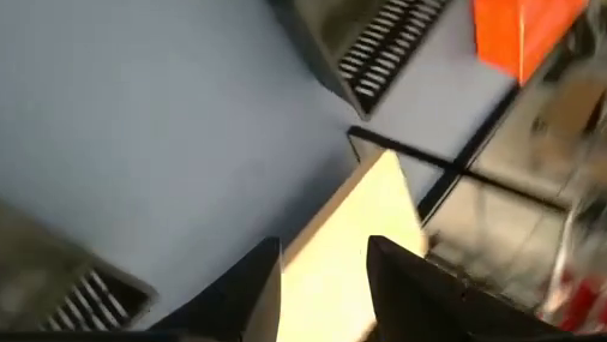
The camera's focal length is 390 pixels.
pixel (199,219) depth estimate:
11.1 in
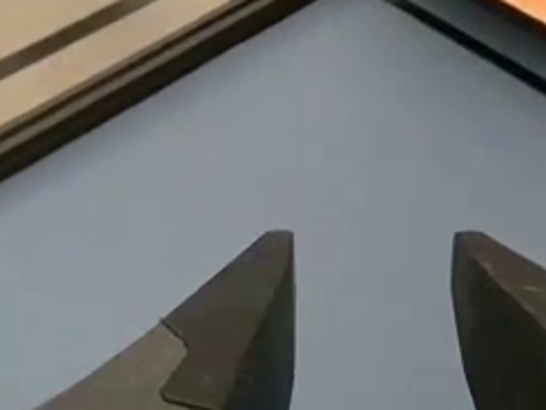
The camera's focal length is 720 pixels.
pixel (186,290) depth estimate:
14.0 in
